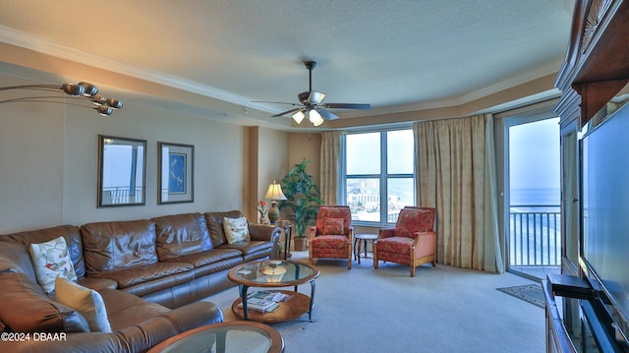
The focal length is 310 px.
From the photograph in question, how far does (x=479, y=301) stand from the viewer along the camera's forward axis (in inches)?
140

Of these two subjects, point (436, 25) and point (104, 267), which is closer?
point (436, 25)

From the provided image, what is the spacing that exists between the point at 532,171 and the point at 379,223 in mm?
2686

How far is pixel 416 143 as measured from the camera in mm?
5555

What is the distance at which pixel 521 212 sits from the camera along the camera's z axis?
15.7ft

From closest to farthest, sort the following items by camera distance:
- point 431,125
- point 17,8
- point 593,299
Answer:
point 593,299 < point 17,8 < point 431,125

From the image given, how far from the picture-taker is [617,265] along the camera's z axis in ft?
3.97

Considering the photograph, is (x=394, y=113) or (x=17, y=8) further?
(x=394, y=113)

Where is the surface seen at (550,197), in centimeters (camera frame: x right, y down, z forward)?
(332, 29, 438)

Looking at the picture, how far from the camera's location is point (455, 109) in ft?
16.5

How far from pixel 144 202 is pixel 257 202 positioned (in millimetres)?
2007

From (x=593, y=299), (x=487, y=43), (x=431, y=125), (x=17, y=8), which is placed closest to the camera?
(x=593, y=299)

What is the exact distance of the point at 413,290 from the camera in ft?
12.9

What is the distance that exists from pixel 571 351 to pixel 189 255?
3.80 meters

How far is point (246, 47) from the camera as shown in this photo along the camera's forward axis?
305cm

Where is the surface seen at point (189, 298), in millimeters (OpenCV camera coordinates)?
(-1402, 1364, 3488)

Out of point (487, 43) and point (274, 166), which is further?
point (274, 166)

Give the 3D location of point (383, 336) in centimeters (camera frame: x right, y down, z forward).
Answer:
(61, 142, 276)

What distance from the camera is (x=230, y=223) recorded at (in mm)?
4711

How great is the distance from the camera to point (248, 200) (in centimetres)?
591

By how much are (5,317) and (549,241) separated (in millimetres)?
5964

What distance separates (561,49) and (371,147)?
3519 millimetres

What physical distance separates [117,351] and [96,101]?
85.2 inches
